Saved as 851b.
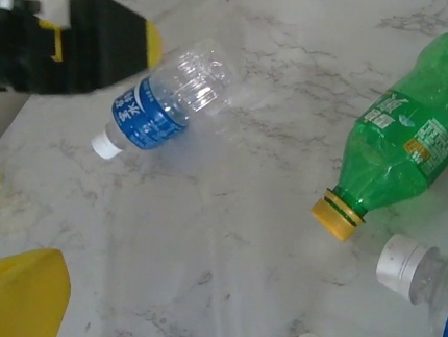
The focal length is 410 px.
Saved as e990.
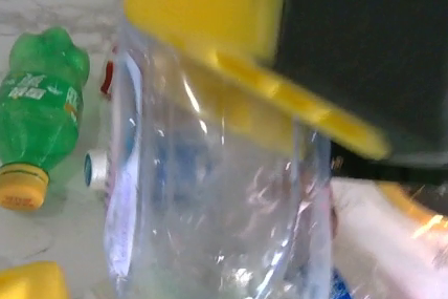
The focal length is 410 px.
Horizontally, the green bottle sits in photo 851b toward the right.
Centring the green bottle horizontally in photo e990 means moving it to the right.
